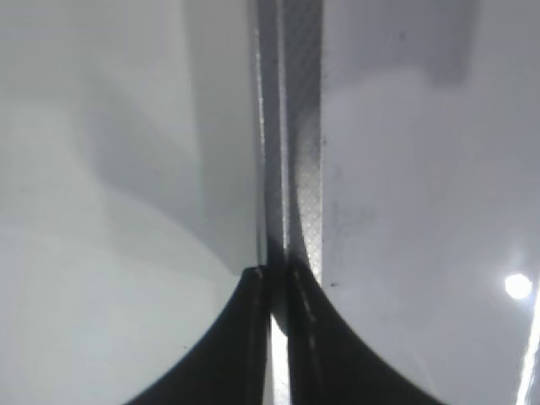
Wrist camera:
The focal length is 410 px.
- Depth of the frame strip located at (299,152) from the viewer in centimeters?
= 11.6
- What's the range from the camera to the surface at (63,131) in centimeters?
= 11.1
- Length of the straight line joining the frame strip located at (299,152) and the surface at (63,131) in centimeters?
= 6.3
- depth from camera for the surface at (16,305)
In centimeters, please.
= 12.8
